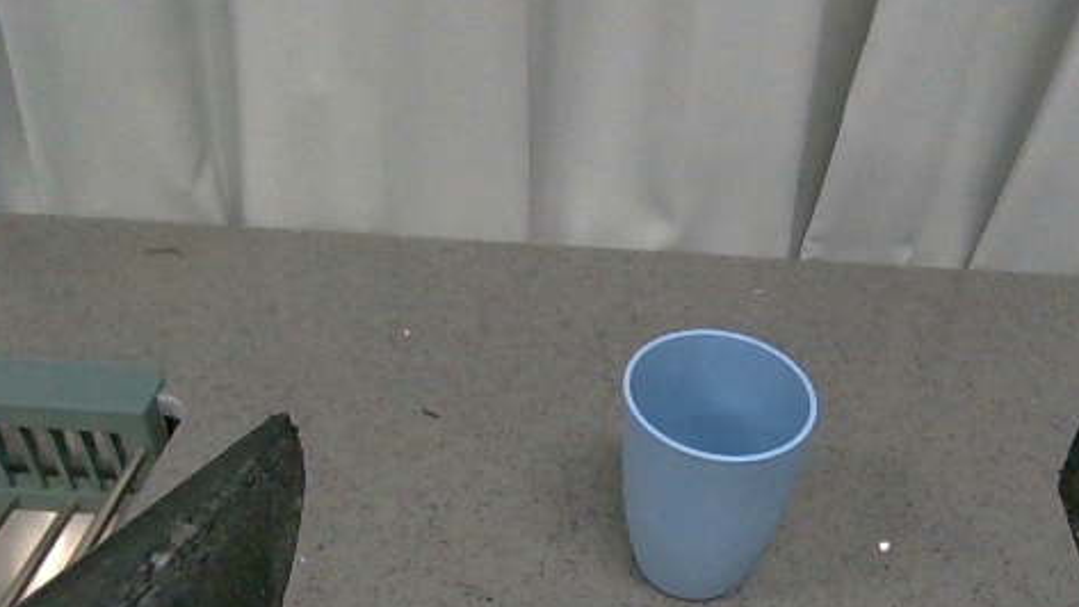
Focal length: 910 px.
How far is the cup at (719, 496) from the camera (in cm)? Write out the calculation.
True size ≈ 11.5 cm
Edges: (719, 332), (719, 594)
Size in pixels = 594 − 332 = 262 px
Depth = focal length × true size / size in pixels = 910 × 11.5 / 262 = 39.9 cm
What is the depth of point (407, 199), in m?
0.646
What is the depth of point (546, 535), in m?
0.440
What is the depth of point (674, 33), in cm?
57.3
